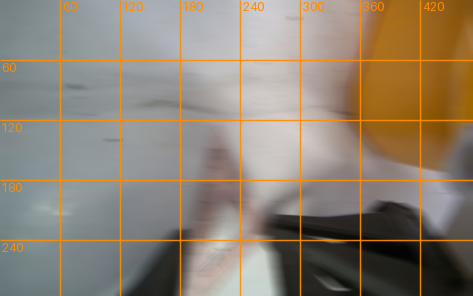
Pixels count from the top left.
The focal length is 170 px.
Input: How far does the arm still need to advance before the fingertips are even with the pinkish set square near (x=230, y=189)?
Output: 2.4 centimeters
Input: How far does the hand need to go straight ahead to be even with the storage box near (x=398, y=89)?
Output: 7.6 centimeters
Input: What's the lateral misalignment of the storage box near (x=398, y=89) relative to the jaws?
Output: right 13.5 centimeters
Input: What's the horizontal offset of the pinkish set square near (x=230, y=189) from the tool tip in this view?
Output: left 0.2 centimeters
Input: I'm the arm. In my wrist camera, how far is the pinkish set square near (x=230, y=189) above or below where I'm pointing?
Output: up 1.4 centimeters
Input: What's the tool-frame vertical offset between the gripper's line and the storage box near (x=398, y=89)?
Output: up 6.6 centimeters
